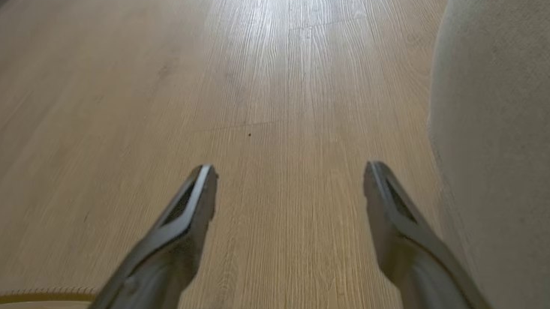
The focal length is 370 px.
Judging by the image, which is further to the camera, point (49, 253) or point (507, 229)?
point (49, 253)

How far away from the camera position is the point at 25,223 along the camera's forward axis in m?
0.636

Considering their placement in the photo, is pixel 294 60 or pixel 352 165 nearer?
pixel 352 165

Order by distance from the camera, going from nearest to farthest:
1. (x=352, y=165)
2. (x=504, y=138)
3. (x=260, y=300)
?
(x=504, y=138) < (x=260, y=300) < (x=352, y=165)

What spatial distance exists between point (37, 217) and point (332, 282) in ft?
1.641

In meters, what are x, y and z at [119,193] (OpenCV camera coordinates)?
(-0.257, 0.063, 0.632)

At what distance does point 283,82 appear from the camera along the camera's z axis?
72.0 cm

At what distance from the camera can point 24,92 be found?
3.049 ft

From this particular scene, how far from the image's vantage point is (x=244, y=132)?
654 mm

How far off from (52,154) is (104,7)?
66.2cm

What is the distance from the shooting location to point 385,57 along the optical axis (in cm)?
69.8

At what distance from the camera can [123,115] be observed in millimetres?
770

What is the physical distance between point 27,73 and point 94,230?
2.143 ft

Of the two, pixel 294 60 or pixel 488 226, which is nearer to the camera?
pixel 488 226

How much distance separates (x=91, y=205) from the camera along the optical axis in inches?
24.79

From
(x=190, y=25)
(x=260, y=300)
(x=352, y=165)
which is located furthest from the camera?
(x=190, y=25)

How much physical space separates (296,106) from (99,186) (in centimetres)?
36.9

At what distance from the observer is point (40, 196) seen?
2.201ft

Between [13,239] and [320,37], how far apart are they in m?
0.676

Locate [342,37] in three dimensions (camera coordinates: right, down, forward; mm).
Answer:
(145, -250, 770)

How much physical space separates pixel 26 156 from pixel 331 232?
636 mm

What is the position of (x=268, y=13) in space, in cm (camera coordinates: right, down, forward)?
(-1.5, -36.0, 91.3)

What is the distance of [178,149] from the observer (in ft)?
2.180
